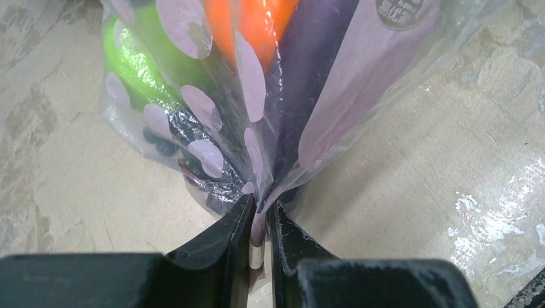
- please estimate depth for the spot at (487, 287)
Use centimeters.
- 17 cm.
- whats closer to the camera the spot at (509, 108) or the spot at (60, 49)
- The spot at (509, 108).
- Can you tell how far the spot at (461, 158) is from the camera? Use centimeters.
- 19 cm.
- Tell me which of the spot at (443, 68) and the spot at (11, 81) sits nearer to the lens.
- The spot at (443, 68).
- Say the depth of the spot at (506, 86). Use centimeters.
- 18 cm.
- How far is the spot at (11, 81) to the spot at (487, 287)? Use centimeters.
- 54 cm.
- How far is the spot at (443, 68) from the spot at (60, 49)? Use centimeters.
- 42 cm.
